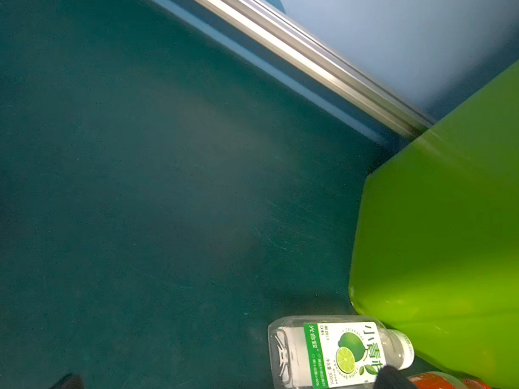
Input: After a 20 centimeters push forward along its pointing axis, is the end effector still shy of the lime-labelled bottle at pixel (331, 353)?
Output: no
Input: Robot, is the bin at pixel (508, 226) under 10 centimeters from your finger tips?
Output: no
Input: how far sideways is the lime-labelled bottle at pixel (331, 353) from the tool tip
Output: Just about 10.0 centimeters to the right.
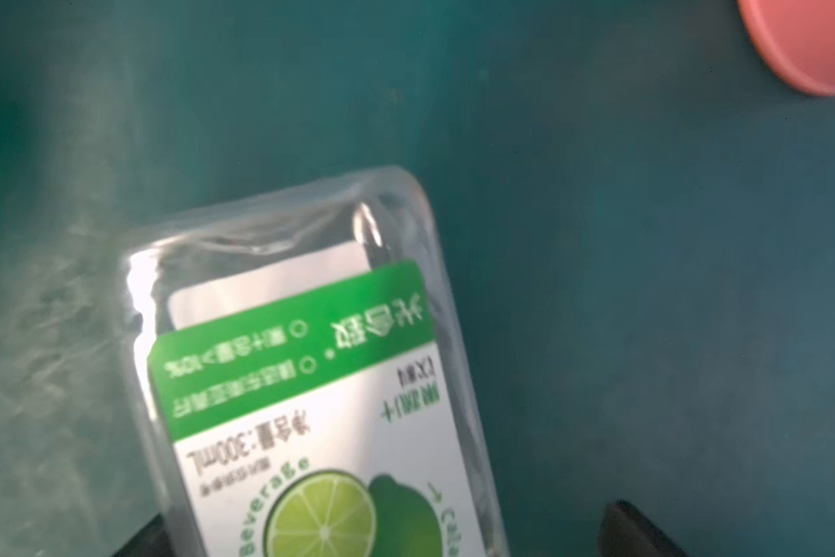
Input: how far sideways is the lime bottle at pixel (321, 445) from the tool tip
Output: Just about 1.2 centimeters to the left.
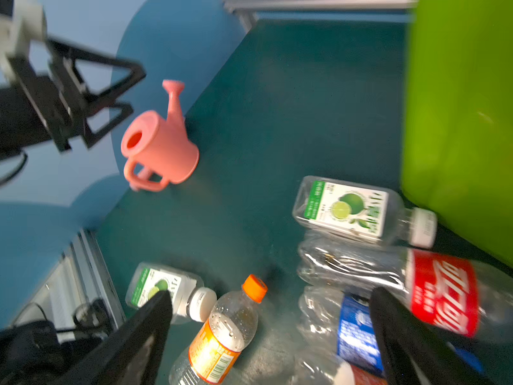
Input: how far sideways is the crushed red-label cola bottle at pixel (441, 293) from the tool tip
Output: Just about 15.5 centimeters to the right.
